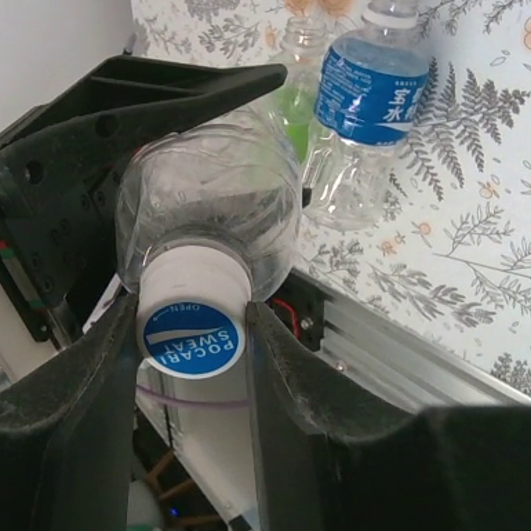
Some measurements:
Does the bottle cap near (195, 288) measure less than 0.015 meters from side to side? Reply YES or NO.
Answer: NO.
I'm trying to figure out if the blue-labelled bottle near (373, 77) or the bottle cap near (195, 288) is closer to the camera. Which? Use a full sentence.
Answer: Depth-wise, of the blue-labelled bottle near (373, 77) and the bottle cap near (195, 288), the nearer is the bottle cap.
